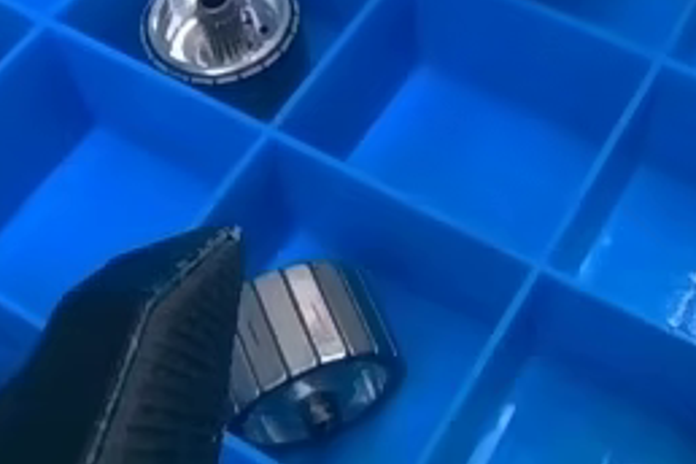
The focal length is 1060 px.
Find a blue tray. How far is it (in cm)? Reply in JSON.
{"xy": [686, 25], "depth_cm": 21.4}
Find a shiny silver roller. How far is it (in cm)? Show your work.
Pixel: (314, 349)
Edge pixels: (314, 263), (314, 438)
Span in the image = 438 - 263 = 175 px
True span ≈ 3.2 cm
Distance = focal length * true span / span in the image = 1060 * 3.2 / 175 = 19.4 cm
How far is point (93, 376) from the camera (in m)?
0.073
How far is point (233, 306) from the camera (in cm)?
10.2
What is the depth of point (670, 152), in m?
0.218
